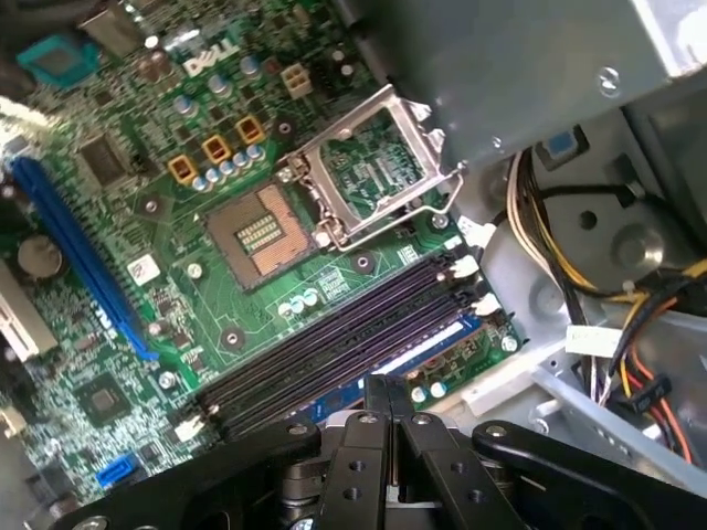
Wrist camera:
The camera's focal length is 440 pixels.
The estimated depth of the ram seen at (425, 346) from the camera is 20 cm.
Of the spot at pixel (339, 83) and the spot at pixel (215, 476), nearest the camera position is the spot at pixel (215, 476).
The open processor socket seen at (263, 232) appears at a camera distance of 21 cm.
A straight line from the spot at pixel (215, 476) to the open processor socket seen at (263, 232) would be 14 cm long.
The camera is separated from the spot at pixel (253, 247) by 21 cm.
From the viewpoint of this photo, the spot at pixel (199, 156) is 21 cm away.
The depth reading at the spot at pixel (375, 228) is 21 cm.
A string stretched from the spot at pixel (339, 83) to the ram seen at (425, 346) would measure 13 cm.
